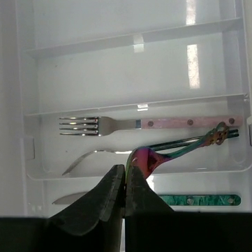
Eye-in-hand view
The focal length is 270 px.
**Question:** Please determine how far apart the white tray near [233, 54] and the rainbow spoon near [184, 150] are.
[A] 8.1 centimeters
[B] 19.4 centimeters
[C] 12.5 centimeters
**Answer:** C

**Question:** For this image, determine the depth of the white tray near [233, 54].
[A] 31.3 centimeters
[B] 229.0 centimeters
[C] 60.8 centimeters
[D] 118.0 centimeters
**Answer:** A

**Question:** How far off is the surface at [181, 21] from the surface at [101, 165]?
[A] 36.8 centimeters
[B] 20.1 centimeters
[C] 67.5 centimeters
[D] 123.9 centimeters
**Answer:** B

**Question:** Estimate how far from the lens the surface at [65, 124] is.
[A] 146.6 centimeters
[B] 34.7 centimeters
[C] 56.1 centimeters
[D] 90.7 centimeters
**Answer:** B

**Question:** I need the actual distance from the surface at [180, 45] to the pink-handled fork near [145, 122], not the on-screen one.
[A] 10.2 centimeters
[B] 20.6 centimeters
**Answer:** A

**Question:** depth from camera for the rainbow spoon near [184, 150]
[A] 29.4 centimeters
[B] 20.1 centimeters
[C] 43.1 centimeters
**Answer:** A

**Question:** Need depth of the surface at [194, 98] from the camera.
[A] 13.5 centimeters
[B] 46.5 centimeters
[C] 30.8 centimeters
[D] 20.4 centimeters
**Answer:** C

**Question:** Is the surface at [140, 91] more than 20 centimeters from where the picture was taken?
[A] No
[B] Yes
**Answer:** B

